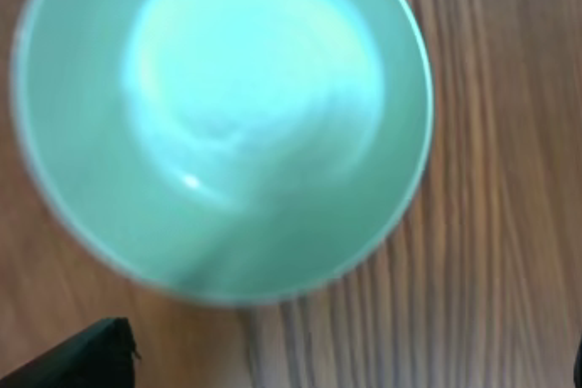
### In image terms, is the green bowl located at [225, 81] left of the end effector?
yep

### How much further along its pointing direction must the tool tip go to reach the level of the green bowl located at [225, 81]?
about 4.8 in

